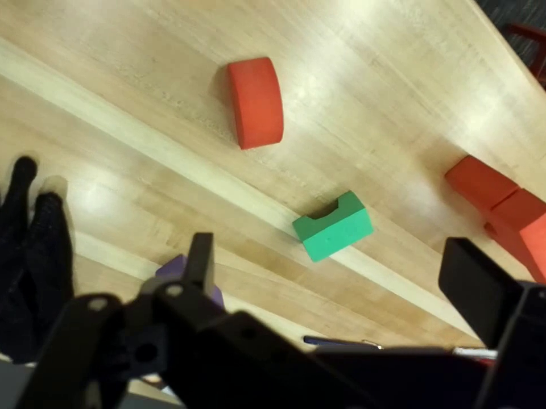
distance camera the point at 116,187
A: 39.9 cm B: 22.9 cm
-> A
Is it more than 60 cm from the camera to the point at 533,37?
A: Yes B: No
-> A
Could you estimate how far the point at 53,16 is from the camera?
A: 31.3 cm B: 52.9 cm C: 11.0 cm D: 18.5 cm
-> A
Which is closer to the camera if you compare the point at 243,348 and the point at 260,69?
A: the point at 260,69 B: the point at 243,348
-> B
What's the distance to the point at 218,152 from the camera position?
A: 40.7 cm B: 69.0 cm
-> A
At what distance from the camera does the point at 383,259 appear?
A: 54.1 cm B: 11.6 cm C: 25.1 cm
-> A
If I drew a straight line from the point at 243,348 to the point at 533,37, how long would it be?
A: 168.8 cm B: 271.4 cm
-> A
